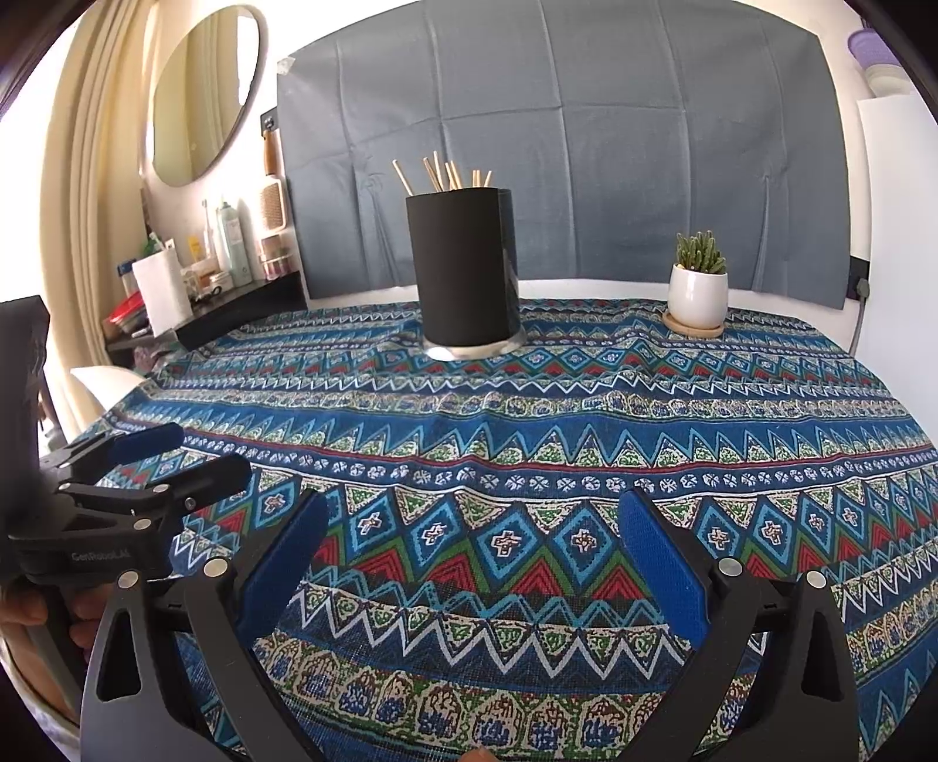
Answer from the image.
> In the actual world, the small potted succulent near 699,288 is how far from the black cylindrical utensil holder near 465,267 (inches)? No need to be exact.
10 inches
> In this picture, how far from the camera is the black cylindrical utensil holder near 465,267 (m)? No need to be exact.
0.32 metres
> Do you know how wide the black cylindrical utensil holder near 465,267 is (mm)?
101 millimetres
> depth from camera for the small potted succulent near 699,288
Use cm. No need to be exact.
33 centimetres
